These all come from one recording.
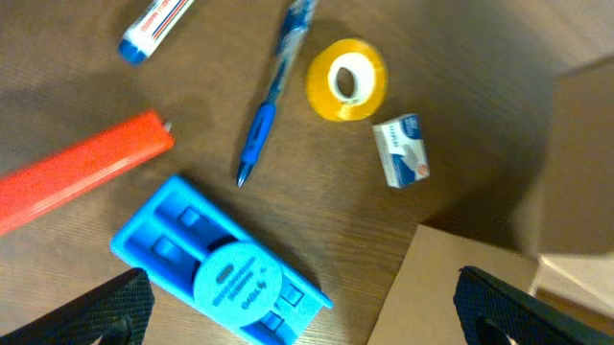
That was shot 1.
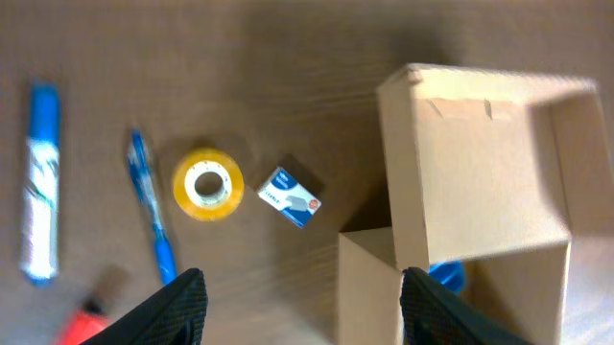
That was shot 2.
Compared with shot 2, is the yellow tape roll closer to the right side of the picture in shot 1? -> Yes
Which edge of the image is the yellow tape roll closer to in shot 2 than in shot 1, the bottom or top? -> Bottom
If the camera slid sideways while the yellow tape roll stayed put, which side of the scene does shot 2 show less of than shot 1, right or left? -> Left
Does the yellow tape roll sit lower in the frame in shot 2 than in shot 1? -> Yes
